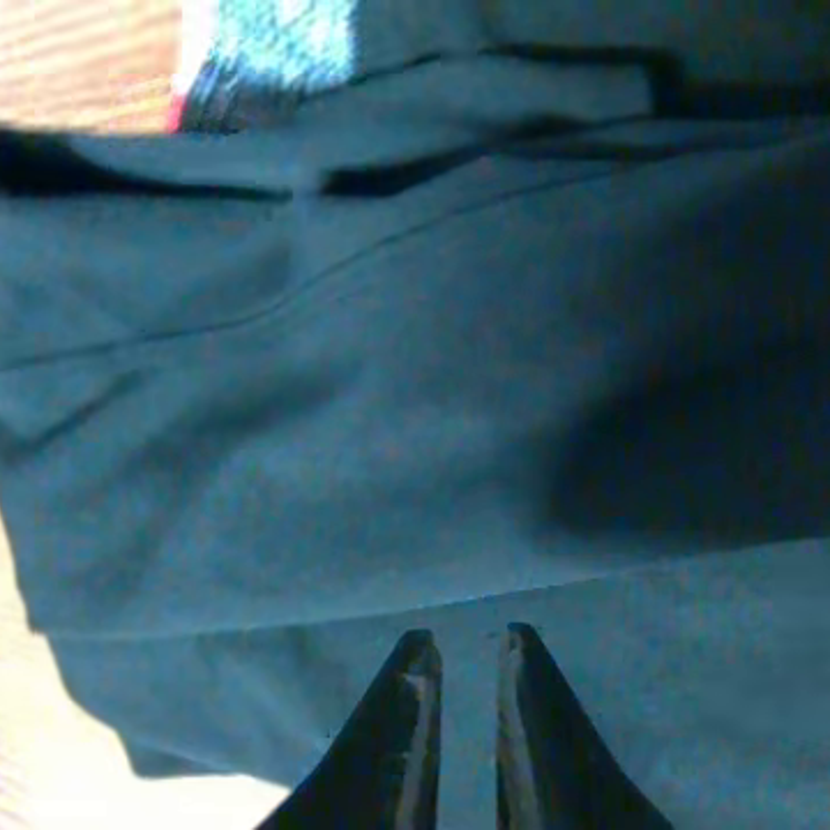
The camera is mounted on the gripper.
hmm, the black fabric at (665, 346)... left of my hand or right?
Right.

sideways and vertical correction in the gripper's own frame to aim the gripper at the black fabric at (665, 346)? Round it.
It's 0.03 metres to the right and 0.03 metres up in the gripper's frame.

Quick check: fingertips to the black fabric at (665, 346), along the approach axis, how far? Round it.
The black fabric at (665, 346) is 0.04 metres ahead.

